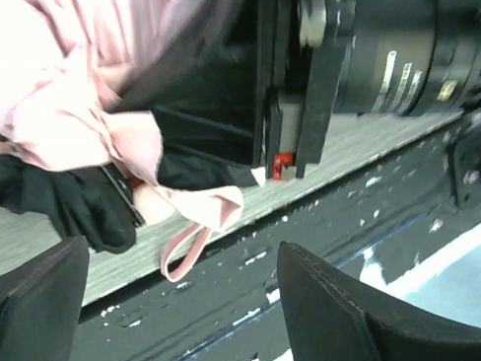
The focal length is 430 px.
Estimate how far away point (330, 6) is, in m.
0.121
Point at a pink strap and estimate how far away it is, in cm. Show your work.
Position in the image: (172, 275)
Edge pixels: (169, 241), (196, 259)
Apparent span = √((196 - 169)² + (259 - 241)²) = 32 px
Real span ≈ 2.2 cm
Distance from the camera = focal length · real span / apparent span = 430 · 2.2 / 32 = 29.6 cm
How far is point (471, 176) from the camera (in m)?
0.391
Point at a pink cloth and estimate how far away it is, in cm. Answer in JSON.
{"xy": [25, 36], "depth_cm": 18.8}
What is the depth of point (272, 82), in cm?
15.7
